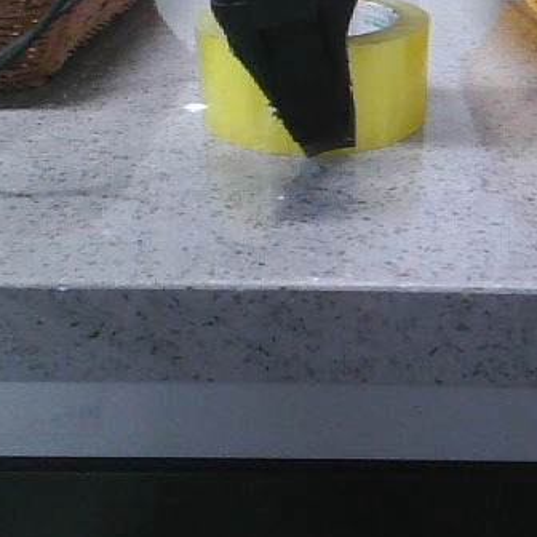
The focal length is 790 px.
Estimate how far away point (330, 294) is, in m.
0.251
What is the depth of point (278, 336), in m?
0.257
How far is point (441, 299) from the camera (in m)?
0.250
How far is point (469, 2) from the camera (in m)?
0.849
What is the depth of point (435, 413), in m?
0.292
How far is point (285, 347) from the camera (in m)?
0.259
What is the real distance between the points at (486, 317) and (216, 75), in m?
0.162
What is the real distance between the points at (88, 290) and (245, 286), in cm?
5.0
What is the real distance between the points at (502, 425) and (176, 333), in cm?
12.8
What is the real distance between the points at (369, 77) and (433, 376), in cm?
13.0
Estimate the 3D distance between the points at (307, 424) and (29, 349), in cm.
10.4
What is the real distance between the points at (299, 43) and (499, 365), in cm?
13.9
